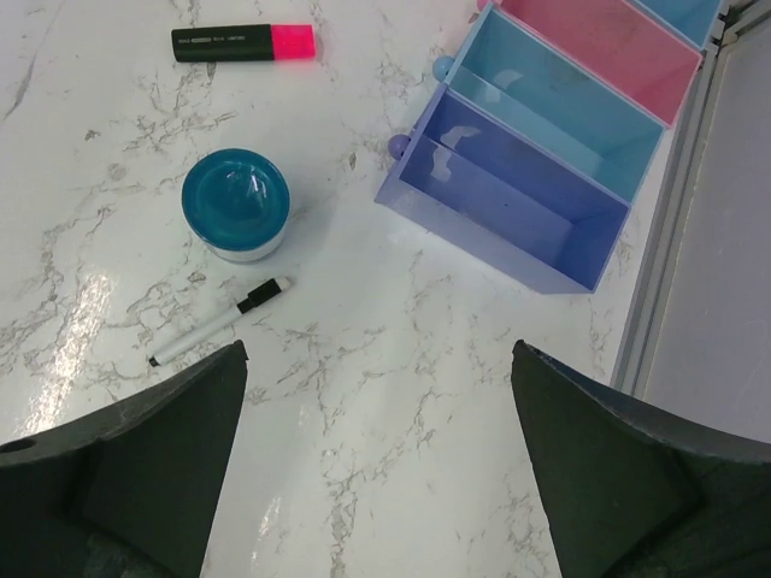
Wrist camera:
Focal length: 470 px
Prompt: how far away is the blue cap at (234, 192) from the light blue bin at (694, 30)
I need it in inches.
Response: 16.0

Prompt: distance from camera to the light blue bin at (694, 30) in inches?
Response: 15.6

Prompt: Quick one: is the blue cap at (234, 192) under 1 in wide? Answer yes or no.
Response: no

